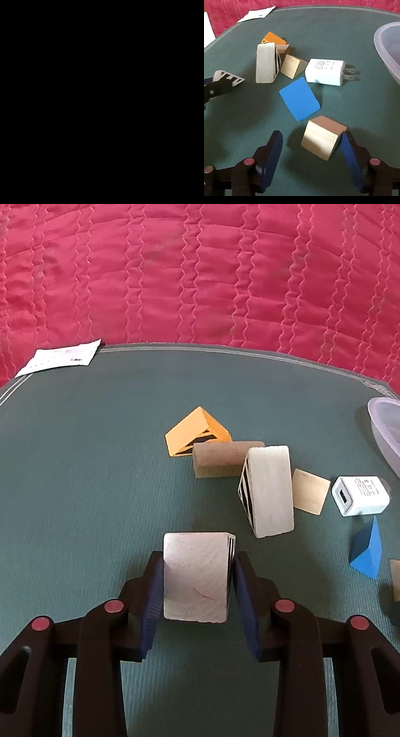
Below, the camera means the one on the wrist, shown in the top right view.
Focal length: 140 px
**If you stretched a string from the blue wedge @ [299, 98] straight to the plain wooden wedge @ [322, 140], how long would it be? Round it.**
2 in.

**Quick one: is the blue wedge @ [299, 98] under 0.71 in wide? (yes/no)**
No.

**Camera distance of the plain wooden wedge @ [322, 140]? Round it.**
5 in.

